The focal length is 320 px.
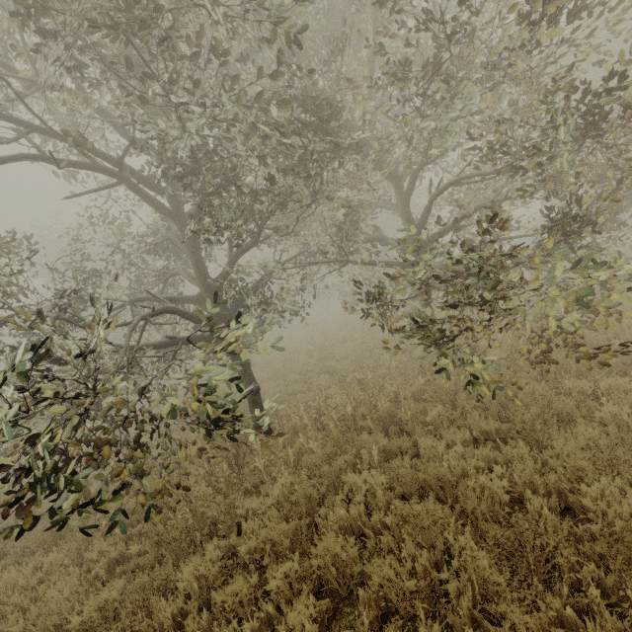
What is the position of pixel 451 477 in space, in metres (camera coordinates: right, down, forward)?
(2.00, 2.38, 4.66)

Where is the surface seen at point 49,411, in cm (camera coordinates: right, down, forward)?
(-263, 94, 312)

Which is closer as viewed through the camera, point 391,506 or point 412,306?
point 391,506

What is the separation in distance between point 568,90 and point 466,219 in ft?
7.55

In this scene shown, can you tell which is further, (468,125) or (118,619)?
(468,125)

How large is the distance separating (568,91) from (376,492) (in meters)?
6.07

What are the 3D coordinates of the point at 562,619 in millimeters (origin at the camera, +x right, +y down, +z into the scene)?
(2118, 2611, 2717)

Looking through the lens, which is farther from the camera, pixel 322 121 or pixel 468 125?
pixel 322 121

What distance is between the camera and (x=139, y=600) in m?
4.08

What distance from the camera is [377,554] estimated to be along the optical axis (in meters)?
4.11

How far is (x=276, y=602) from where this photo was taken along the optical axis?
371 cm

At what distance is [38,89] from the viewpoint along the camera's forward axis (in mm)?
6465

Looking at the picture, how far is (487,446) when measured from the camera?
4957 millimetres

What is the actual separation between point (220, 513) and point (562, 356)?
23.7ft

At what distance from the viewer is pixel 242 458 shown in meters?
7.17

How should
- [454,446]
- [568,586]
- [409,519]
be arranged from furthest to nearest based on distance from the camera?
[454,446] > [409,519] > [568,586]

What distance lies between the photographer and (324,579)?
3838 mm

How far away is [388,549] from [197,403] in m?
3.21

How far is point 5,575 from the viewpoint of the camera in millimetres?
4785

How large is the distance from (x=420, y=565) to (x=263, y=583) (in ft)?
7.23

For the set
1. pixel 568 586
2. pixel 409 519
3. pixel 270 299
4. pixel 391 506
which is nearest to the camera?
pixel 568 586

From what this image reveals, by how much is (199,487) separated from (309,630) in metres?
3.71

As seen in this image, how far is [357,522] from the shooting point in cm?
427
